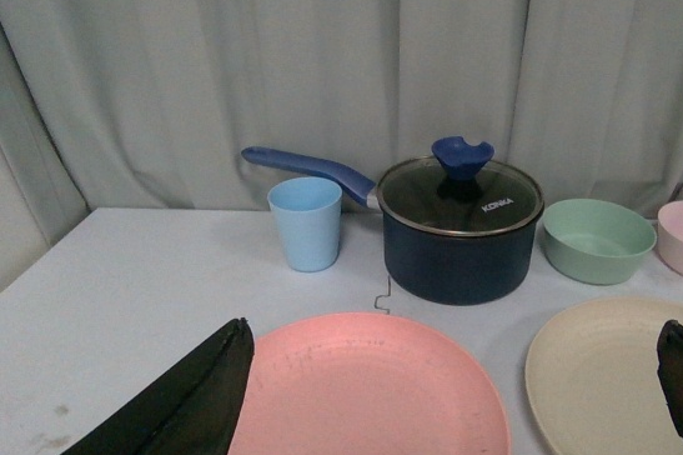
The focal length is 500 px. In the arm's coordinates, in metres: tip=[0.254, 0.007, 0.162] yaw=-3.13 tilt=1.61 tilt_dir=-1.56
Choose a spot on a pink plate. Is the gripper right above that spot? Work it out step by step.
Pink plate: at (363, 413)
Going straight down, the gripper lands: below the picture
Offset right in the picture: about -0.030 m
Offset up in the picture: about 0.189 m
Picture right, in the arm's axes = (cos(yaw), sin(yaw)) = (cos(-3.13), sin(-3.13)) = (-1.000, -0.012)
Picture up, in the arm's axes = (-sin(yaw), cos(yaw)) = (0.012, -1.000)
Move = offset right * picture right + offset up * picture up = -0.030 * (-1.000, -0.012) + 0.189 * (0.012, -1.000) = (0.032, -0.189) m
Goal = tip + move = (0.254, 0.007) + (0.032, -0.189) = (0.286, -0.182) m
Distance to move = sqrt(0.032^2 + (-0.189)^2) = 0.192 m
Lined up (within 0.02 m)? 0.192 >= 0.02, so no
